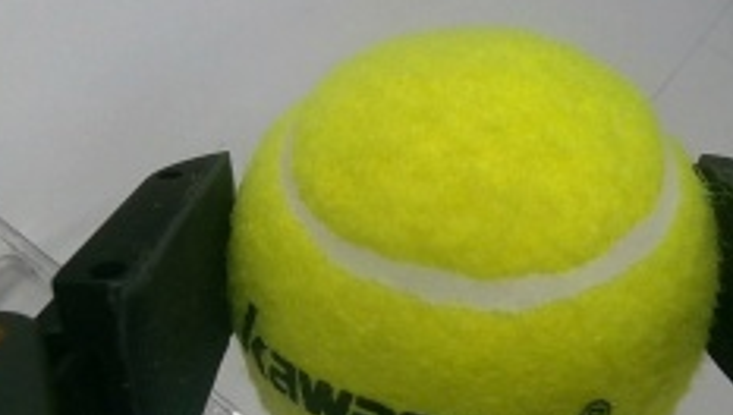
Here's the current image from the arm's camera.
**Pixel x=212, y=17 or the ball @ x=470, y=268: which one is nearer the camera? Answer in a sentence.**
Between the ball @ x=470, y=268 and pixel x=212, y=17, the nearer to the camera turns out to be the ball @ x=470, y=268.

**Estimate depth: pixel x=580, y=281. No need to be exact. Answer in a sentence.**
From the viewpoint of this photo, pixel x=580, y=281 is 8 cm away.

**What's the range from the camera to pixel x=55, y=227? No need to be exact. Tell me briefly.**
The camera is separated from pixel x=55, y=227 by 26 cm.

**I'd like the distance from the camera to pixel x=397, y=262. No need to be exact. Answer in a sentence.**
From where the picture was taken, pixel x=397, y=262 is about 8 cm away.

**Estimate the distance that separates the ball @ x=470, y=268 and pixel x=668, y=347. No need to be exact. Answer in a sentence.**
Measured in 3D, the distance from the ball @ x=470, y=268 to pixel x=668, y=347 is 3 cm.

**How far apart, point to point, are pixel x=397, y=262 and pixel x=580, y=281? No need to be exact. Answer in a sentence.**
The real-world distance between pixel x=397, y=262 and pixel x=580, y=281 is approximately 2 cm.

